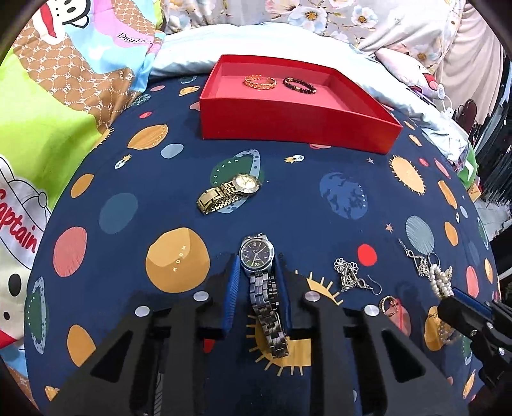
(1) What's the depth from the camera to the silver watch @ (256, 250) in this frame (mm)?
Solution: 118 mm.
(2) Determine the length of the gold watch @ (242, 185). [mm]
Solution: 54 mm.
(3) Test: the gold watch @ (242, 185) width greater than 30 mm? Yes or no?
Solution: No.
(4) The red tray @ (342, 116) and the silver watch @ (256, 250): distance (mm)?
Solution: 162 mm.
